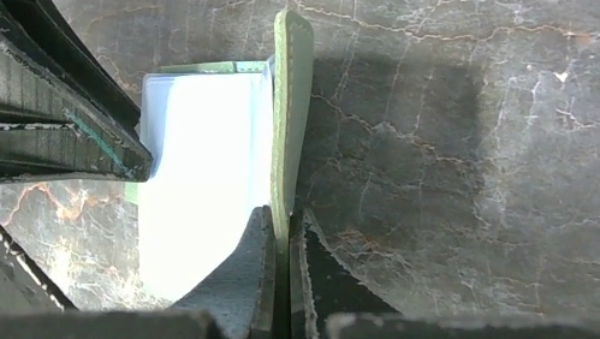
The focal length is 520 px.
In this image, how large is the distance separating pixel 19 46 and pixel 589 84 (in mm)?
176

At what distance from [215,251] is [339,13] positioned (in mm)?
101

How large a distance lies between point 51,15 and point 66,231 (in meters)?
0.14

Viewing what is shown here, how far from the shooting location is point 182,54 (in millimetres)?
231

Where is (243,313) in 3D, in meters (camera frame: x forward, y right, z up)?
(0.077, -0.008, -0.021)

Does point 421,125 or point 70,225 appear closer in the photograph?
point 421,125

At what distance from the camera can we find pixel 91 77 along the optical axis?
21.5 cm

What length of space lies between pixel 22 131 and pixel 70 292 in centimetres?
13.6

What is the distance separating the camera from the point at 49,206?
307 mm

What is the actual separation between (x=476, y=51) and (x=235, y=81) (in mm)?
89

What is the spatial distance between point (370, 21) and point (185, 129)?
8.5 cm

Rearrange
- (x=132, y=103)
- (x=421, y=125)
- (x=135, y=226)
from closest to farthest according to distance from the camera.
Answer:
(x=421, y=125) < (x=132, y=103) < (x=135, y=226)

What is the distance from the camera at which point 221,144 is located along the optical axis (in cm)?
20.1

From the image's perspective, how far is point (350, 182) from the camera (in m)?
0.18

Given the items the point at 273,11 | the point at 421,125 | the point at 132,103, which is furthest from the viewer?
the point at 132,103

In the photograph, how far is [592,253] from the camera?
138mm

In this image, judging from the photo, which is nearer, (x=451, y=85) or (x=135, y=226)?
(x=451, y=85)

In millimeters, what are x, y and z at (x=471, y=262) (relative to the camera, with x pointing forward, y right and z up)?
(157, 51, -28)

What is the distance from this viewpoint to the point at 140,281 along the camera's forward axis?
0.839 ft

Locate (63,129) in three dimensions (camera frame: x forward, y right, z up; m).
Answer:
(0.195, -0.090, 0.015)

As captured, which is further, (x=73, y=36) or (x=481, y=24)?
(x=73, y=36)

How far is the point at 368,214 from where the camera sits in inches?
6.97

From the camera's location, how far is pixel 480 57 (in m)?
0.15
